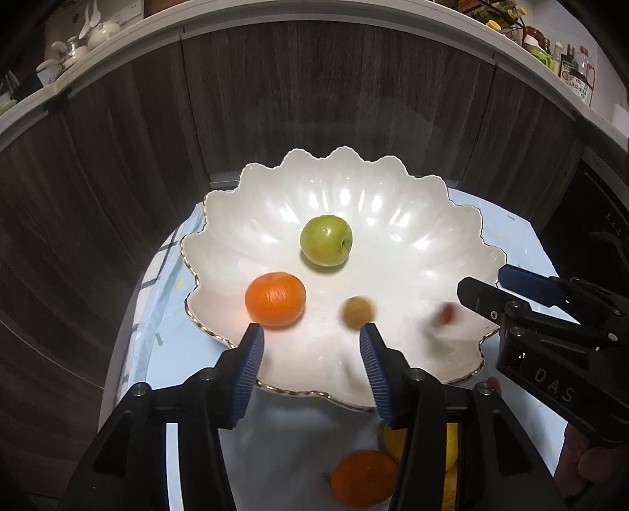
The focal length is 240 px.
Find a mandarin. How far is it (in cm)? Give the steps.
Position in the image: (276, 297)
Edge pixels: (244, 299), (306, 299)
Size in pixels = 306 - 244 = 62 px
Real size: about 4.6 cm
Depth = focal length * real size / size in pixels = 240 * 4.6 / 62 = 17.8 cm
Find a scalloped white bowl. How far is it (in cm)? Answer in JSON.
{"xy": [416, 243], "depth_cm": 25.8}
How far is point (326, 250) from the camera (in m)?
0.210
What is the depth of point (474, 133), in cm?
37.3
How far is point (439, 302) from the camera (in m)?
0.207
